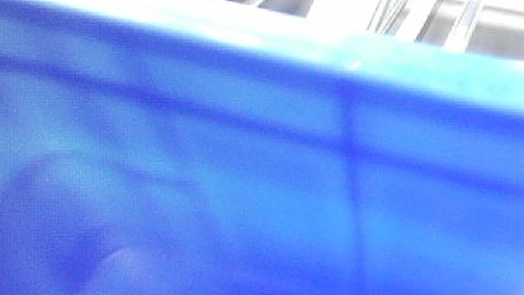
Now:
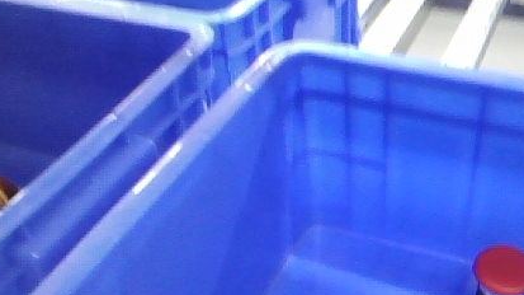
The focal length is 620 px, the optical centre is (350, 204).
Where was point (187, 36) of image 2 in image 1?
out of view
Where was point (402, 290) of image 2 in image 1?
out of view
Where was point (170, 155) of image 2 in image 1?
out of view
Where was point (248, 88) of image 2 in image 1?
out of view
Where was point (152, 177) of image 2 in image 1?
out of view
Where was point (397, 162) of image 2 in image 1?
[212, 185]
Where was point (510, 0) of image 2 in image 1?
out of view
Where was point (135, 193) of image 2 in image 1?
out of view
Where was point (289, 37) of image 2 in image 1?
out of view
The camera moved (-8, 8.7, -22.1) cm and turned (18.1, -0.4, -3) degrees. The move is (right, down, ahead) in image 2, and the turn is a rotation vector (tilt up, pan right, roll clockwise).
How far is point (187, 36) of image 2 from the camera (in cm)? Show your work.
Match in image 1: out of view, so can't triangulate
Depth ≈ 41.9 cm
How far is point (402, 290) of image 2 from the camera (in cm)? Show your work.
Match in image 1: out of view, so can't triangulate
Depth ≈ 44.5 cm
